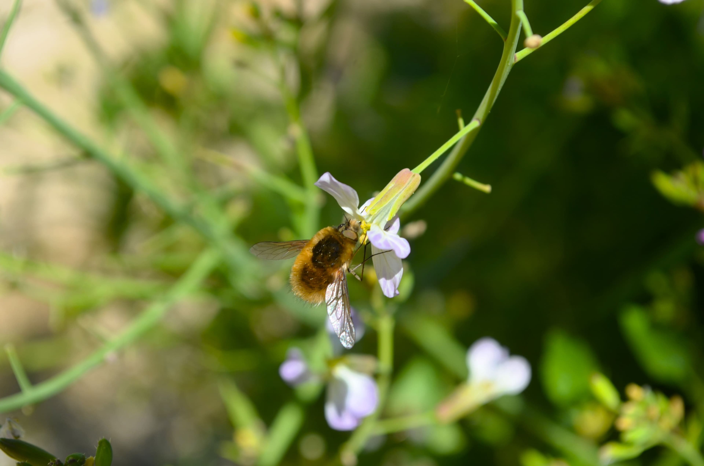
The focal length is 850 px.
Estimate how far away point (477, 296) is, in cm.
16.6
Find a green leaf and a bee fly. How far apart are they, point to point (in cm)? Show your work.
Green leaf: at (655, 346), depth ≈ 13.5 cm
Bee fly: at (321, 270), depth ≈ 10.5 cm
Offset in the image plane ≈ 5.3 cm
Depth offset = 13.5 − 10.5 = 3.0 cm
Straight-line distance = √(offset in the image plane² + depth offset²) = √(5.3² + 3.0²) = 6.1 cm
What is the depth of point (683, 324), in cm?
13.8
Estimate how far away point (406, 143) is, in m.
0.167
